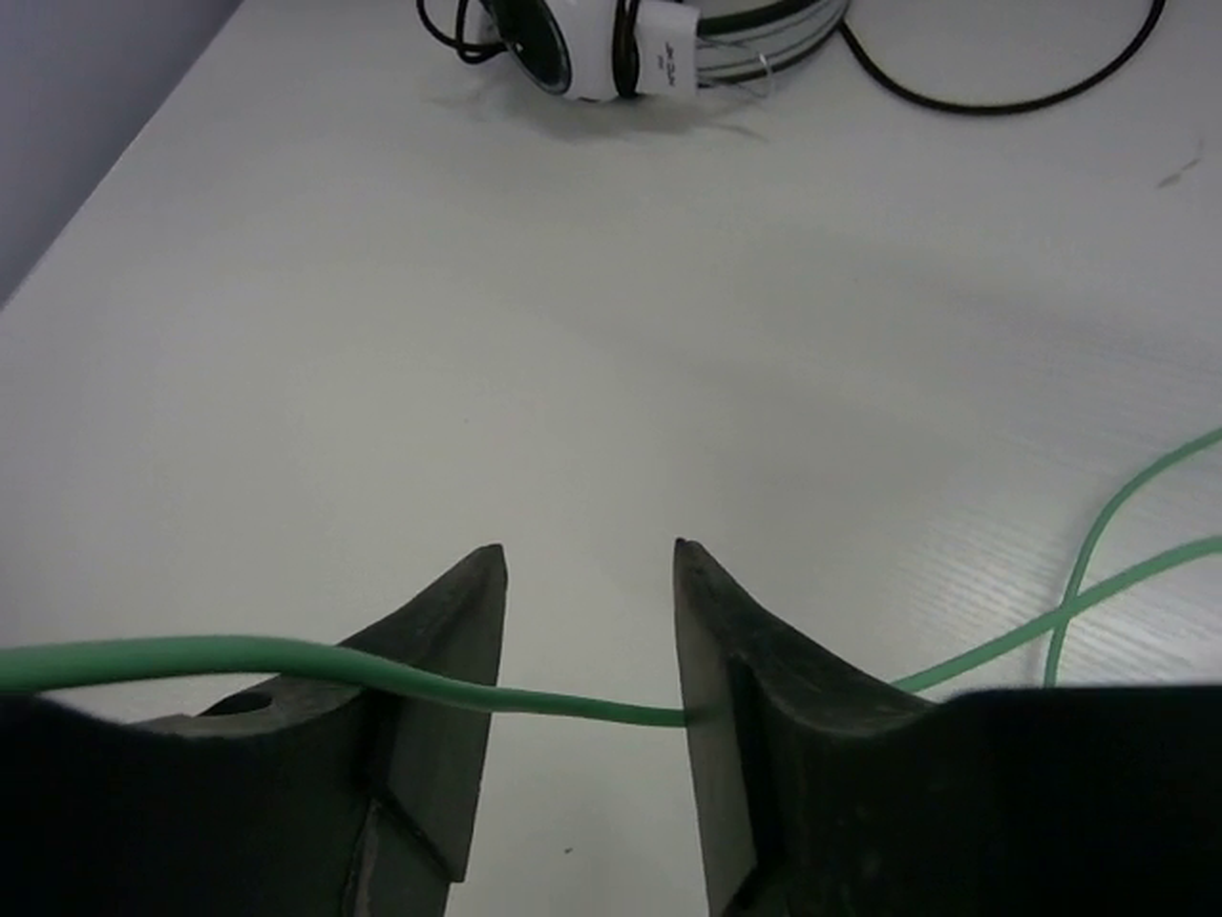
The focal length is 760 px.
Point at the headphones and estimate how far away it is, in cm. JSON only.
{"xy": [583, 48], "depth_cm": 35.4}
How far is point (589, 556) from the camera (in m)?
0.32
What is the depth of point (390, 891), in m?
0.08
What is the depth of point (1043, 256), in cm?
29.9
